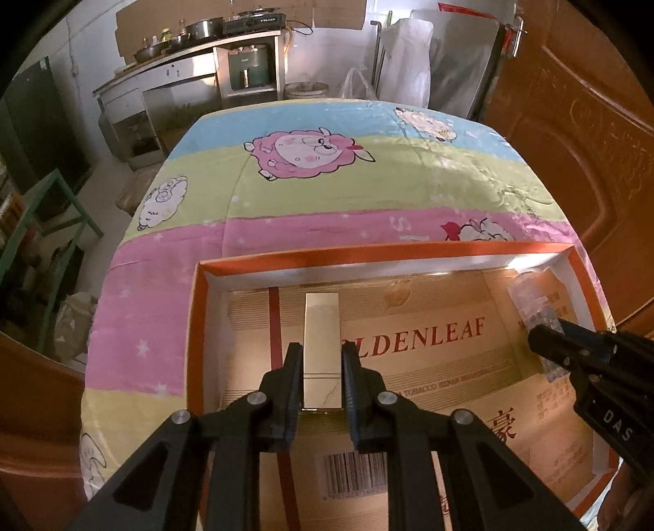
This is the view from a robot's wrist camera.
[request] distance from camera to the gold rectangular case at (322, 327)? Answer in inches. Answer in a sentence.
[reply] The gold rectangular case at (322, 327) lies at roughly 4.7 inches from the camera.
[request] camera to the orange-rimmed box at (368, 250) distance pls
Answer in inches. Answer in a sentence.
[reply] Relative to the camera, the orange-rimmed box at (368, 250) sits at a depth of 5.1 inches.
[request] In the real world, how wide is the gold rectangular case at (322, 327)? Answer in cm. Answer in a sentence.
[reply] The span of the gold rectangular case at (322, 327) from edge to edge is 1.7 centimetres.
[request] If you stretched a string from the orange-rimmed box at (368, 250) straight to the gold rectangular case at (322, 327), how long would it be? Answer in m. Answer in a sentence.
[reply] The distance of the orange-rimmed box at (368, 250) from the gold rectangular case at (322, 327) is about 0.047 metres.
